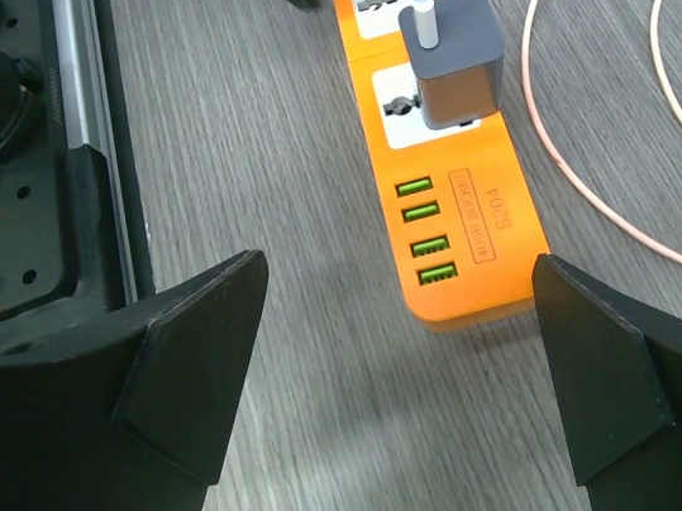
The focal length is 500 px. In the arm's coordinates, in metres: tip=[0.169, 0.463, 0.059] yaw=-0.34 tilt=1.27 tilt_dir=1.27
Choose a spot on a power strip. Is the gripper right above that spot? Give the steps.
Power strip: pixel (463, 227)
Spot straight below the gripper: (399, 274)
Error right in the image: about 0.020 m
Error up in the image: about 0.015 m
Image right, in the arm's axes = (cos(yaw), sin(yaw)) = (cos(-0.34), sin(-0.34)) = (0.943, -0.333)
Image up, in the arm's axes = (-sin(yaw), cos(yaw)) = (0.333, 0.943)
Move = error right * image right + error up * image up = 0.020 * (0.943, -0.333) + 0.015 * (0.333, 0.943) = (0.024, 0.007) m
Target = tip + move = (0.169, 0.463) + (0.024, 0.007) = (0.193, 0.470) m
Distance to move = sqrt(0.024^2 + 0.007^2) = 0.025 m
Lined up (within 0.02 m)? 0.025 >= 0.02, so no
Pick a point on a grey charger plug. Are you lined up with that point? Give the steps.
Grey charger plug: pixel (458, 72)
Spot straight below the gripper: (399, 274)
Error right in the image: about 0.021 m
Error up in the image: about 0.053 m
Image right, in the arm's axes = (cos(yaw), sin(yaw)) = (cos(-0.34), sin(-0.34)) = (0.943, -0.333)
Image up, in the arm's axes = (-sin(yaw), cos(yaw)) = (0.333, 0.943)
Move = error right * image right + error up * image up = 0.021 * (0.943, -0.333) + 0.053 * (0.333, 0.943) = (0.037, 0.043) m
Target = tip + move = (0.169, 0.463) + (0.037, 0.043) = (0.206, 0.506) m
Distance to move = sqrt(0.037^2 + 0.043^2) = 0.057 m
Lined up (within 0.02 m)? 0.057 >= 0.02, so no
